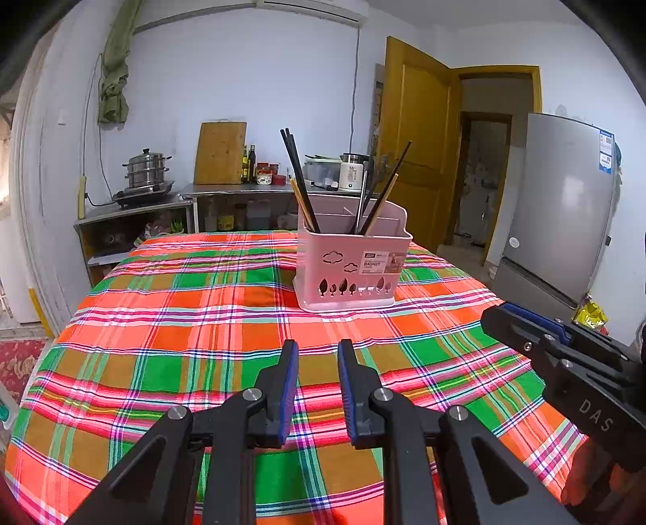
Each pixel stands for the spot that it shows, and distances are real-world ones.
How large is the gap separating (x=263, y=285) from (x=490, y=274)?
2.876m

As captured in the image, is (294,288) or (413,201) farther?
(413,201)

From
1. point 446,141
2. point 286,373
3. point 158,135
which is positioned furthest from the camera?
point 446,141

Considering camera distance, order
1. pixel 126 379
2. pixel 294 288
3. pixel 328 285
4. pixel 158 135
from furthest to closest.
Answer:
1. pixel 158 135
2. pixel 294 288
3. pixel 328 285
4. pixel 126 379

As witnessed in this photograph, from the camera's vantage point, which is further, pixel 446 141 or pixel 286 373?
pixel 446 141

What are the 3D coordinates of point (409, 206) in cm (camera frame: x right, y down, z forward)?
(69.1, -59.1, 177.3)

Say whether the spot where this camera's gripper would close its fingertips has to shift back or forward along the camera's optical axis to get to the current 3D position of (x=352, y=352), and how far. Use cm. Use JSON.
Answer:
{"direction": "back", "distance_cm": 2.1}

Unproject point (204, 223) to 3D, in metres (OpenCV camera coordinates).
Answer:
(-0.759, -0.383, 1.464)

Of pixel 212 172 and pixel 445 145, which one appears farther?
pixel 445 145

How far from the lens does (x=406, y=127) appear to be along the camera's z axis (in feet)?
4.755

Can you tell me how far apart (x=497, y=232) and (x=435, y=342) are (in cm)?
306.7

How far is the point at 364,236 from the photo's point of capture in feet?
0.983

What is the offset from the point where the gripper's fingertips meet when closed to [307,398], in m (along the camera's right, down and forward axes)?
(-0.012, 0.072, 0.081)

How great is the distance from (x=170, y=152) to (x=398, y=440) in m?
1.857

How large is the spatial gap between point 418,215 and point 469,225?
89.91 inches

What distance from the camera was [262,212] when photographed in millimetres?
1615

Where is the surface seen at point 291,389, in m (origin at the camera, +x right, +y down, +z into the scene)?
(-0.011, 0.041, 0.090)

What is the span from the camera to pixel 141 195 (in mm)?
984

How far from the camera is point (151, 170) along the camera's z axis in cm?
104.7

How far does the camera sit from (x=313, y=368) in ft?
0.804

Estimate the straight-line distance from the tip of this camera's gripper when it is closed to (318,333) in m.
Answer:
0.166

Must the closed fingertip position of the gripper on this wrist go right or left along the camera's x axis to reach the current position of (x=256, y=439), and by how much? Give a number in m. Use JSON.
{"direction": "left", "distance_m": 0.020}

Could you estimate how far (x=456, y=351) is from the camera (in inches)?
10.99

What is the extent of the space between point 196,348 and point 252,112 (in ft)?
5.628

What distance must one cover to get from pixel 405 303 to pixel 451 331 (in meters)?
0.089

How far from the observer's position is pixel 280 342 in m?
0.275

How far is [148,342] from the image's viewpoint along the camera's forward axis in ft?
0.770
